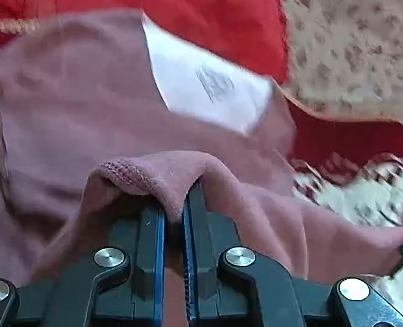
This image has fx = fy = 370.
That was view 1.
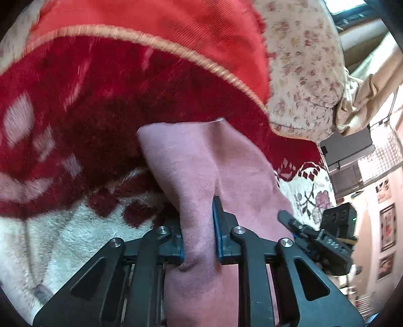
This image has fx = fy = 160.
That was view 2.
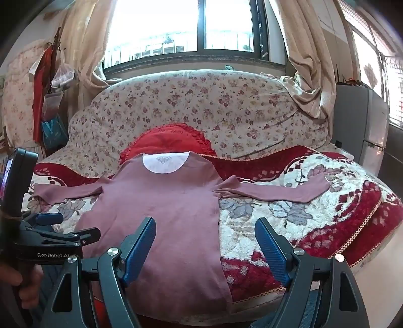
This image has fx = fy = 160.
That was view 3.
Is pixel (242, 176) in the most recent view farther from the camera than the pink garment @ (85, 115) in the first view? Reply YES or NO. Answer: YES.
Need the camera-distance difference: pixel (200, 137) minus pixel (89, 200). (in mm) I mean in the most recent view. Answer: 266
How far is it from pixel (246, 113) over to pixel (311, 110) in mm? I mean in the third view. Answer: 395
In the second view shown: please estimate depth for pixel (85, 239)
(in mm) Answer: 74
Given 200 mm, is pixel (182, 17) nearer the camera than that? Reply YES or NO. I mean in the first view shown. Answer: NO.
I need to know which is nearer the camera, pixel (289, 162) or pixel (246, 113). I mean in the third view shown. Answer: pixel (289, 162)
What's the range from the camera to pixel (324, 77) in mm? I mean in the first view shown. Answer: 661
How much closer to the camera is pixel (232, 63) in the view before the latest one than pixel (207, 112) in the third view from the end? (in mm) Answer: 242
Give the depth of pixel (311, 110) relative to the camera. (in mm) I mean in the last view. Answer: 648
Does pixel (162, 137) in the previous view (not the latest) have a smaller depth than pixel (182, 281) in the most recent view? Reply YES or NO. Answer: YES.
